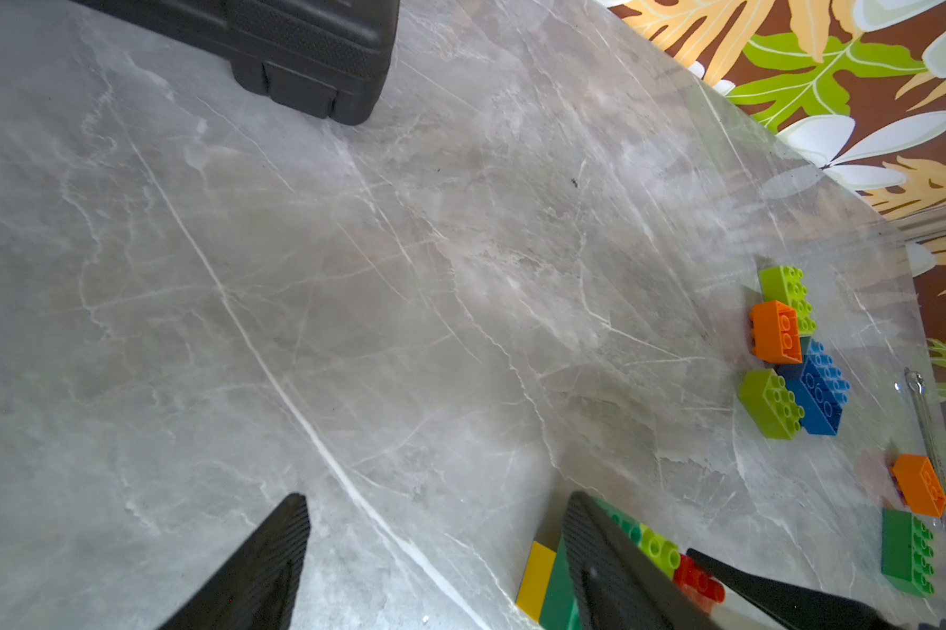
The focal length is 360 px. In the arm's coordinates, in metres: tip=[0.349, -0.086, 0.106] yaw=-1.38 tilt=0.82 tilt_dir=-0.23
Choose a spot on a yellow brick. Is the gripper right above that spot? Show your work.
Yellow brick: at (534, 574)
Going straight down, the gripper lands at: (360, 469)
Gap right in the image ≈ 0.098 m
Gap up in the image ≈ -0.055 m
Image right, in the arm's axes = (cos(yaw), sin(yaw)) = (cos(-1.38), sin(-1.38)) = (0.190, -0.982)
Image up, in the arm's axes = (-sin(yaw), cos(yaw)) = (0.982, 0.190)
Move = gap right × image right + gap up × image up = 0.098 × (0.190, -0.982) + (-0.055) × (0.982, 0.190) = (-0.035, -0.107) m
New position = tip + move = (0.349, -0.086) + (-0.035, -0.107) = (0.314, -0.193) m
Length of the move = √((-0.035)² + (-0.107)²) = 0.113 m
Lined up (within 0.02 m)? 0.113 ≥ 0.02, so no
